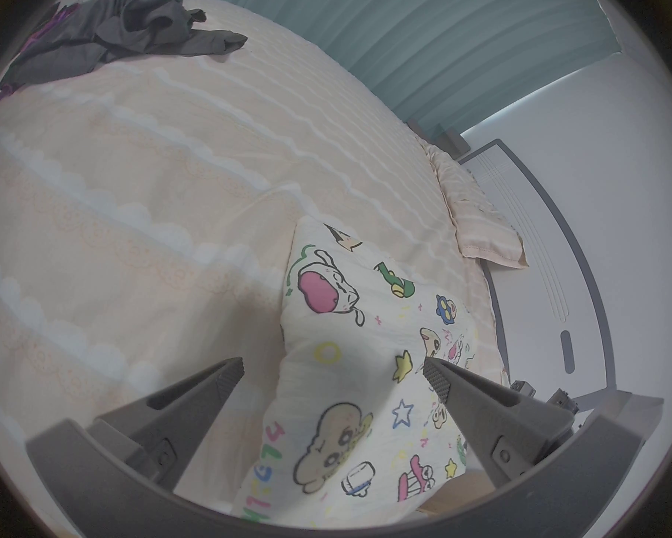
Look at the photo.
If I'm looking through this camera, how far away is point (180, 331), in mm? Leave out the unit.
80
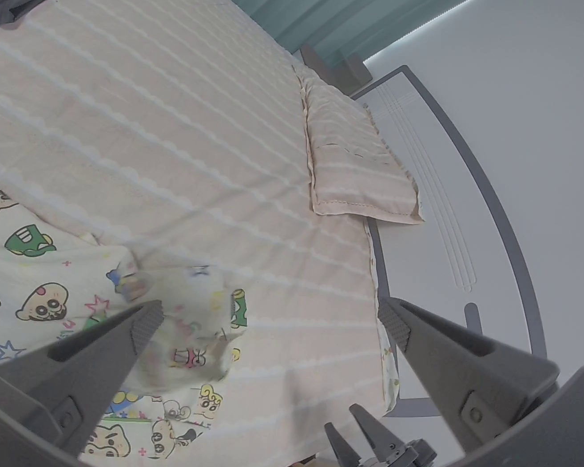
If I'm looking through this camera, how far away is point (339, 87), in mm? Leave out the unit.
1287
